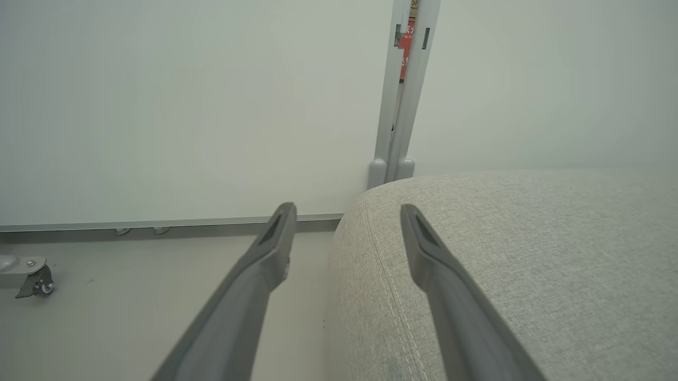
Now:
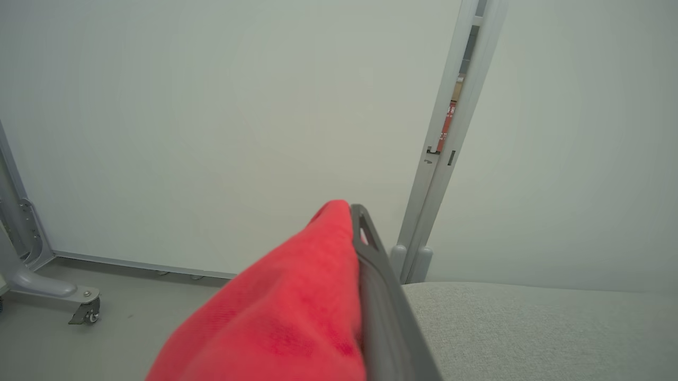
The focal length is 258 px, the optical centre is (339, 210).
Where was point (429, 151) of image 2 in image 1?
[398, 32]
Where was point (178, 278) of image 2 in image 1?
[139, 236]
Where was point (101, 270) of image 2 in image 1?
[50, 240]
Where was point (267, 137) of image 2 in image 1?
[193, 34]
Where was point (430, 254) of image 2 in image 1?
[412, 165]
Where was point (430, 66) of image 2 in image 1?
out of view
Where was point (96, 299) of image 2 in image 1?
[44, 268]
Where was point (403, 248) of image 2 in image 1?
[382, 163]
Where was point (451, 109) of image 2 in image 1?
out of view
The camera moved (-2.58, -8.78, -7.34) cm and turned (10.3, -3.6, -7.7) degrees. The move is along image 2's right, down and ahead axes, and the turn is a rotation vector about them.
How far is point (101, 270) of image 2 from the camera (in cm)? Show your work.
Same point in image 1: (50, 240)
Lens distortion: too large to triangulate
Depth by eye ≈ 79.1 cm
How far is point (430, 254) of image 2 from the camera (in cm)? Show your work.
Same point in image 1: (412, 165)
Lens distortion: small
With the camera's turn undone = (412, 165) rotated by (-10.3, 3.6, 7.7) degrees = (431, 223)
Parallax in y = 223 - 254 = -31 px
Pixels from centre = 223 - 210 = 13 px
Depth = (focal length · move down - pixels from centre · move ahead) / parallax = (258 · (-8.78) - 13 · (-7.34)) / (-31) = (-2265.24 - (-95.42)) / (-31) = -2169.82 / (-31) = 70.0 cm
